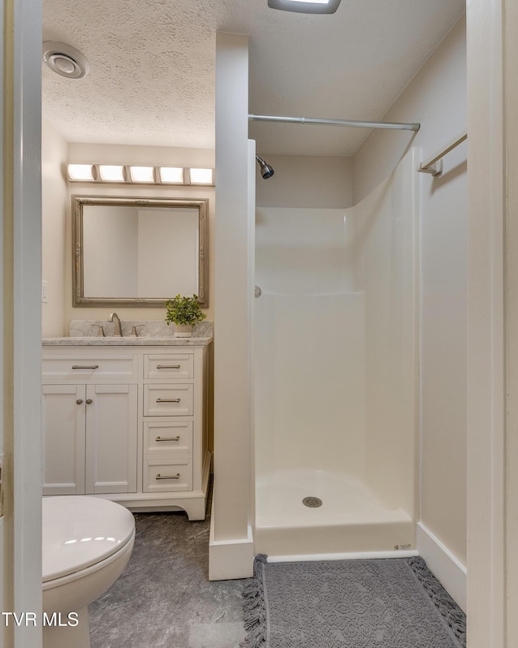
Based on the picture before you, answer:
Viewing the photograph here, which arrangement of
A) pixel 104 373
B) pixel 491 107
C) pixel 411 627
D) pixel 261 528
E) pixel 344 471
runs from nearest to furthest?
pixel 491 107 → pixel 411 627 → pixel 261 528 → pixel 104 373 → pixel 344 471

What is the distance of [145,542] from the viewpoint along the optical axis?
1589 millimetres

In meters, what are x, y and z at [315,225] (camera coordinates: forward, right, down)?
(2.38, 0.41, -0.72)

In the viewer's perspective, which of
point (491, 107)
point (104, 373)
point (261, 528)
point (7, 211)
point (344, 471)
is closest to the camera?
point (7, 211)

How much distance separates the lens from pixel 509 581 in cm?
49

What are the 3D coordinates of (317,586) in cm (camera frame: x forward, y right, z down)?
(128, 23, 103)

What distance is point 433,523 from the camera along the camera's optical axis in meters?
1.38

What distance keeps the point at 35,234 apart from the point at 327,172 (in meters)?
2.39

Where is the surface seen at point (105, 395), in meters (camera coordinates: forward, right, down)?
(1.78, -0.84, 0.39)

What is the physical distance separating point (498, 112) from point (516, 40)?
0.09 m

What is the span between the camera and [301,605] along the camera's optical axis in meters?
1.19

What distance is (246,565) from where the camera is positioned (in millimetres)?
1336

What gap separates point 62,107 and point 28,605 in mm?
2350

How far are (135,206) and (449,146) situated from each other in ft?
6.28

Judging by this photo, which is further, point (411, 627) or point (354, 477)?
point (354, 477)

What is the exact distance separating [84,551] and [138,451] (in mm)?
974

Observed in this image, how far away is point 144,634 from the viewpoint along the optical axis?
110 cm

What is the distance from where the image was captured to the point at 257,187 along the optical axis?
2373 mm

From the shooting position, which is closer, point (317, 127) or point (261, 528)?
point (261, 528)

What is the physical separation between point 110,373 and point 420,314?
5.32 feet

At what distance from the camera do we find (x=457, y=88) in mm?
1259

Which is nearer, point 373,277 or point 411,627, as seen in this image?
point 411,627

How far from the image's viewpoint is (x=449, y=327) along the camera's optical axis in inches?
51.7
